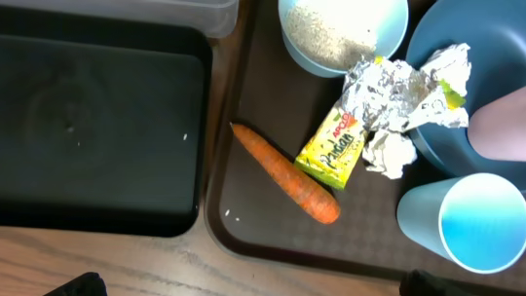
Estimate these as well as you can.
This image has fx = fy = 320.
Looking at this wrist camera image, in which direction, left or right, would the pale pink cup near (514,129) have to be shifted to sit in line with the gripper? -> left
which way does the pale pink cup near (514,129) need to move to get to the dark brown serving tray near (259,224)? left or right? -> left
If someone slid the dark brown serving tray near (259,224) over to the pale pink cup near (514,129), would it travel up or down in the frame? -> up
